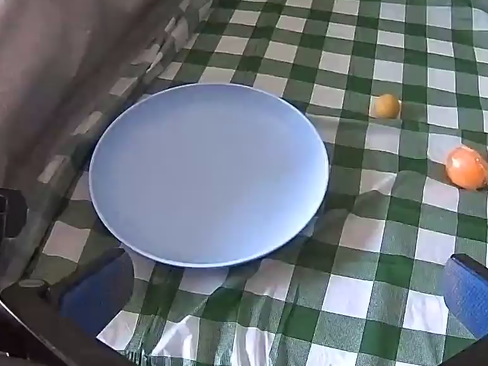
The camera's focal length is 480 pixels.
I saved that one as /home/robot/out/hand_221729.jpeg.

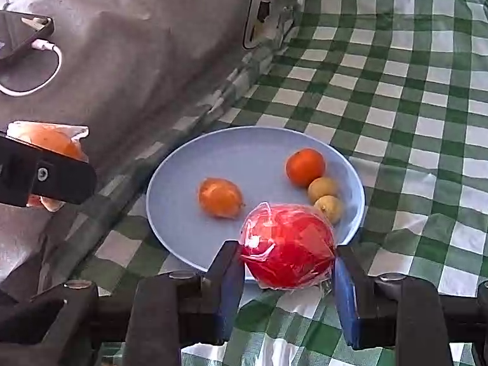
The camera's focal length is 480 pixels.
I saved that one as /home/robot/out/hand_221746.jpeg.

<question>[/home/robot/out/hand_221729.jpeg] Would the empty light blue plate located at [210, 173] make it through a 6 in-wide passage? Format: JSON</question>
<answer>{"answer": false}</answer>
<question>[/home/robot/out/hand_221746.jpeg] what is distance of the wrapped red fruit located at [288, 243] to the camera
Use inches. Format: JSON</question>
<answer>{"answer_in": 4.9}</answer>
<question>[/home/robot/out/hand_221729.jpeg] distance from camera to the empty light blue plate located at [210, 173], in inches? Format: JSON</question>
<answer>{"answer_in": 15.6}</answer>
